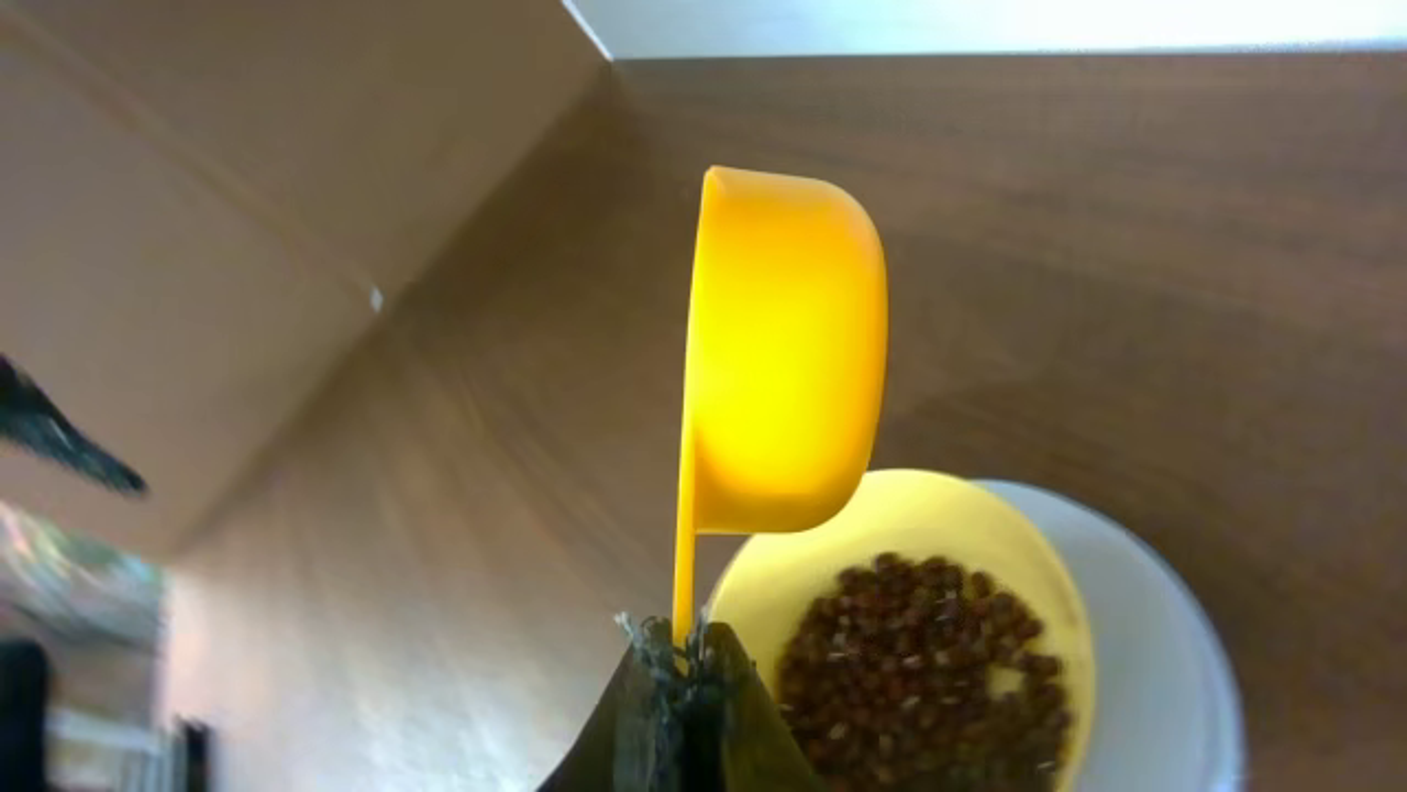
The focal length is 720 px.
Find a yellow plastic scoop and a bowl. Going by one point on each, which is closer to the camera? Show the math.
Yellow plastic scoop: pixel (788, 304), depth ≈ 10.7 cm
Bowl: pixel (920, 515), depth ≈ 23.9 cm
Comparison: 10.7 < 23.9
Closer to the camera: yellow plastic scoop
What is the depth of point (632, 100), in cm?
80.1
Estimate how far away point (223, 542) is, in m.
0.759
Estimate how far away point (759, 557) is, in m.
0.252
